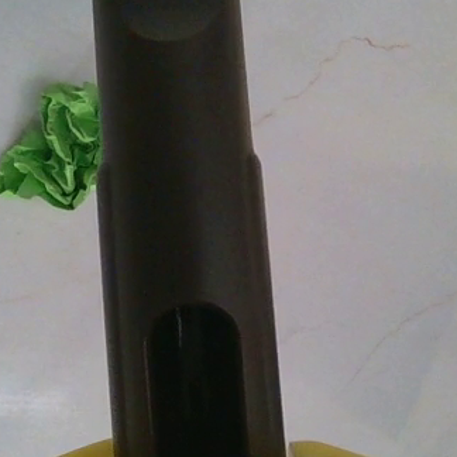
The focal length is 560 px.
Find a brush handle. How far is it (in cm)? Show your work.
Position in the image: (184, 205)
Endpoints: (102, 267), (268, 257)
Size in pixels = √((268 - 102)² + (267 - 257)²) = 166 px
Actual size ≈ 2.3 cm
Distance = focal length × actual size / size in pixels = 560 × 2.3 / 166 = 7.8 cm
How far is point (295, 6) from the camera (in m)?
0.329
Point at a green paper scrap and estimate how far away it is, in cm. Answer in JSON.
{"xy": [52, 148], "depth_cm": 25.4}
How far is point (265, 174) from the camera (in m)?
0.356
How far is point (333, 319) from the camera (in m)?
0.445
